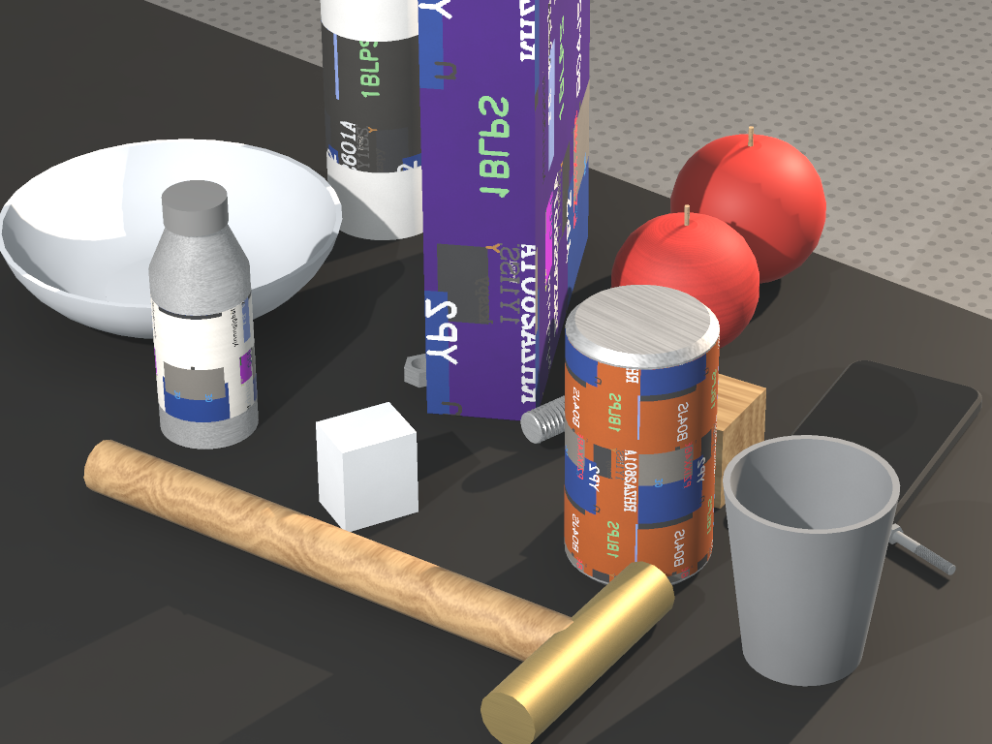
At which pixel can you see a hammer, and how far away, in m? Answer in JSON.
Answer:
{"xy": [408, 586], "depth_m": 1.368}

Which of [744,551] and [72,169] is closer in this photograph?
[744,551]

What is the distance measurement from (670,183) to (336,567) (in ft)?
5.719

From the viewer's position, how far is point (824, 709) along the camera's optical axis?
1327 mm

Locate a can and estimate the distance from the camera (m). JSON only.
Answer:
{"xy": [640, 431], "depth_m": 1.351}

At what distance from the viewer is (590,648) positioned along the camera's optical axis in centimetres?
132.6

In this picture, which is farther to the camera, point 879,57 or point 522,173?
point 879,57

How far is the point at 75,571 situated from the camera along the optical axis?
1.416 m

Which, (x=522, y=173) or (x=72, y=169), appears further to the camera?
(x=72, y=169)

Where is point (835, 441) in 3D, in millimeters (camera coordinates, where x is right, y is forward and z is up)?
(143, 1344, -29)

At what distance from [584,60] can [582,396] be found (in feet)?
0.948

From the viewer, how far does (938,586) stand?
1.400 m

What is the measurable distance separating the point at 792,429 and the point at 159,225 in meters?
0.367

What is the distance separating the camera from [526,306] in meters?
1.482

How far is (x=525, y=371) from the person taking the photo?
1501 mm

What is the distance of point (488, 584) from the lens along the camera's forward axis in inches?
55.29

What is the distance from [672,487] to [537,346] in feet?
0.508

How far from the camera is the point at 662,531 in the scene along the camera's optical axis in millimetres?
1379

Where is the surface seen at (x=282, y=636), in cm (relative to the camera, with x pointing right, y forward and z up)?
(-9.2, 137.3, -11.4)
